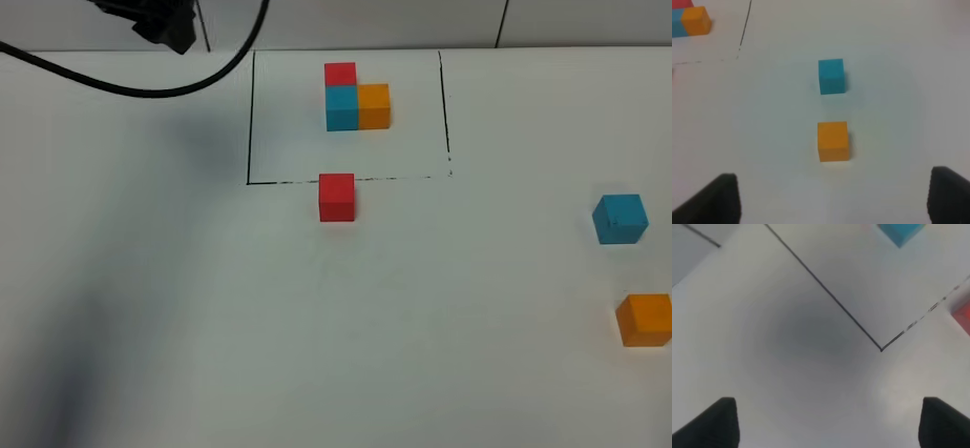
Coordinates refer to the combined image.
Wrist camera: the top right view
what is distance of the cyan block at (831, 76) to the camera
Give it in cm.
43.2 centimeters.

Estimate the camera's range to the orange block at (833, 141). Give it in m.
0.363 meters.

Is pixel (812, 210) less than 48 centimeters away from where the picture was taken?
Yes.

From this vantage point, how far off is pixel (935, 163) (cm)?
37.3 centimeters.

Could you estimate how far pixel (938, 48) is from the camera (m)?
0.514 meters.

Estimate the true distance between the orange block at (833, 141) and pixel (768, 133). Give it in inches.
4.3 inches.

